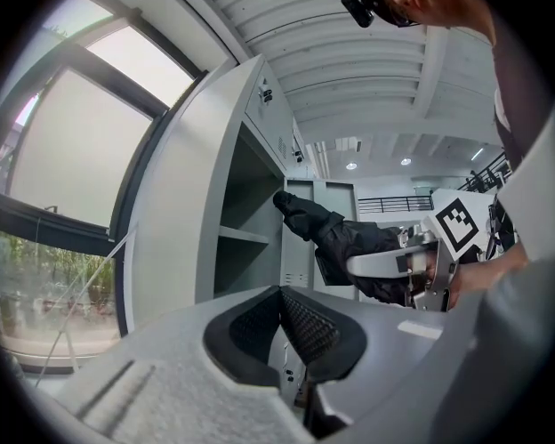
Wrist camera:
1. Which one is farther, camera-wise: the umbrella @ (337, 241) or the surface at (245, 217)?
The surface at (245, 217).
2. Tell me the distance between the camera and the surface at (184, 181). Measure in metres.
~0.211 meters.
3. I'm trying to figure out if the surface at (366, 290) or the surface at (356, 188) is closer to the camera. Which?
The surface at (366, 290).
4. Range to the surface at (299, 251) in metres?
~0.408 meters.
